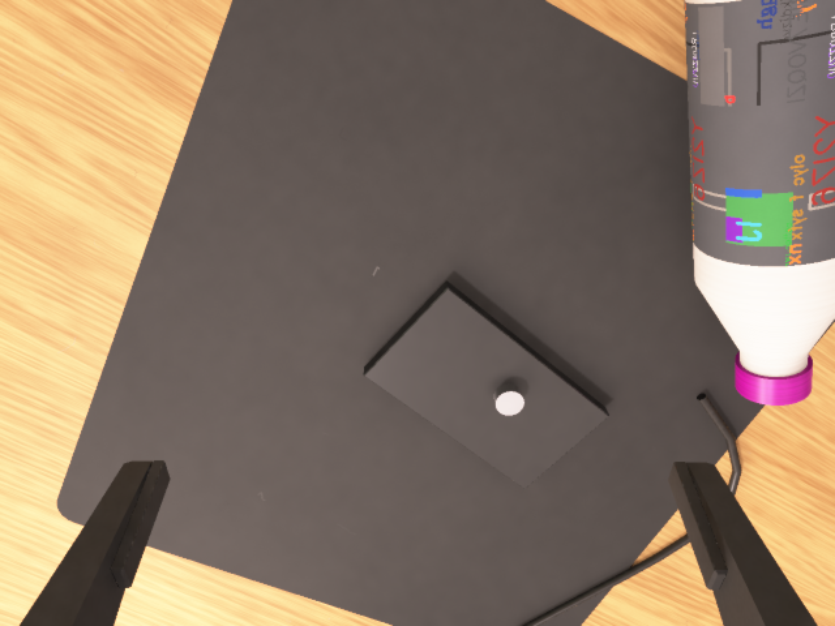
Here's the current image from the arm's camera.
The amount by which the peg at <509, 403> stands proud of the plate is 0.7 cm.
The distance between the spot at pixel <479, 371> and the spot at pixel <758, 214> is 13.5 cm.
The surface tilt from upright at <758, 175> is 54 degrees.
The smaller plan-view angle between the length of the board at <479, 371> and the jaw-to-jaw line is 41 degrees.
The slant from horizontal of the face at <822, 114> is 2 degrees.
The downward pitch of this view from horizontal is 64 degrees.
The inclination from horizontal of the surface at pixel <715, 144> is 66 degrees.
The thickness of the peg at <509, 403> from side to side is 1.3 cm.
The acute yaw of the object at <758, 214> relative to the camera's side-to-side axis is 78 degrees.
